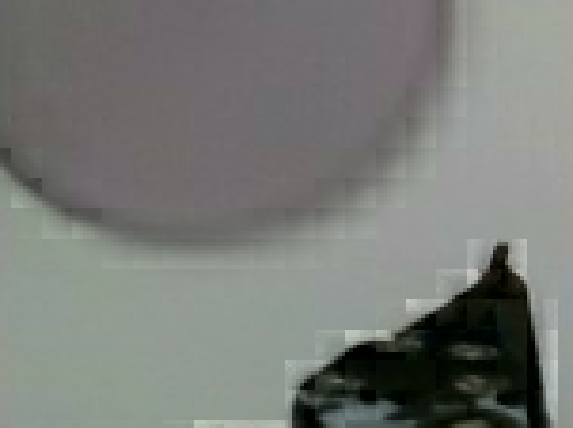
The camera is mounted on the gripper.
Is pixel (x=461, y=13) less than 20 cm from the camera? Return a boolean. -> false
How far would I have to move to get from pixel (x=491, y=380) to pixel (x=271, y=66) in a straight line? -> 40.7 cm
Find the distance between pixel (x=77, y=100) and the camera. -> 53.1 cm
